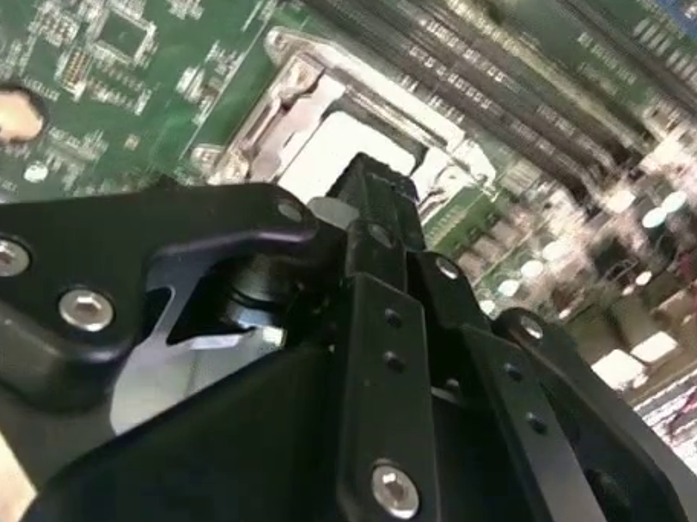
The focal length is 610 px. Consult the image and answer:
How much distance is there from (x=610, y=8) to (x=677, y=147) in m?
0.07

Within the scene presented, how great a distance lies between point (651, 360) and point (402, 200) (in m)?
0.17

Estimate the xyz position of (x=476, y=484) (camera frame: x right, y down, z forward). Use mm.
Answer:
(17, 29, 82)

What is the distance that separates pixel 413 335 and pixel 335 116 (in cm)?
13.8

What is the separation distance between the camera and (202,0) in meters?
0.20

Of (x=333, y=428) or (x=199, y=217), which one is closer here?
(x=333, y=428)

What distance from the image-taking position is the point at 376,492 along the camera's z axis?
65mm

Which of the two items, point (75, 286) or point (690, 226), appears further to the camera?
point (690, 226)

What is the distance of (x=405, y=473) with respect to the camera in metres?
0.07

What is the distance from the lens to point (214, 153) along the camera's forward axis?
23.4 cm

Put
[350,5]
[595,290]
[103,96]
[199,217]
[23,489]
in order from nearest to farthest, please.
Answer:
[23,489]
[199,217]
[350,5]
[103,96]
[595,290]

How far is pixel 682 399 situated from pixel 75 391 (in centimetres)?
26.2

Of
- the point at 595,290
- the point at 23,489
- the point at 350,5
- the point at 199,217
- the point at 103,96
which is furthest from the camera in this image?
the point at 595,290

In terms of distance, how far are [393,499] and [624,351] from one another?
0.765ft

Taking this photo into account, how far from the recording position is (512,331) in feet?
0.40

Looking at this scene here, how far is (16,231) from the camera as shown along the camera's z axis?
0.251 feet

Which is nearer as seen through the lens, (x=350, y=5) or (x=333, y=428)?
(x=333, y=428)

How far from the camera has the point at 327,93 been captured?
212 millimetres

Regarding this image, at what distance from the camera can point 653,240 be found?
0.26 metres

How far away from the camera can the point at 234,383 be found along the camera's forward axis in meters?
0.08

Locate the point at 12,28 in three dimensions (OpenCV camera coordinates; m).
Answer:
(-0.118, -0.082, 0.203)

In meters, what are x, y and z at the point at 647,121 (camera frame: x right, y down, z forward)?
(0.112, -0.053, 0.225)

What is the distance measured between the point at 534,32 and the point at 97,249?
0.17 metres
